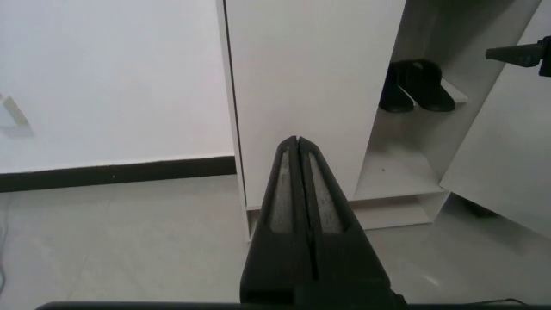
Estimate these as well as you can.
1. Guess how far the spot at column 466, row 277 is from the lens.
23.3 in.
2. the spot at column 114, row 202 vs the spot at column 168, row 267, which is further away
The spot at column 114, row 202.
3. Next, the distance between the spot at column 114, row 202 and the spot at column 466, row 277.
33.0 in.
4. how far is the spot at column 243, row 58 from the spot at column 186, row 102 in real life
12.8 in.
5. Any idea how far the spot at column 168, row 267 is from the spot at column 380, row 41?
23.1 in.
6. In terms of depth, which comes first from the camera: the spot at column 186, row 102 or the spot at column 243, row 58?
The spot at column 243, row 58.
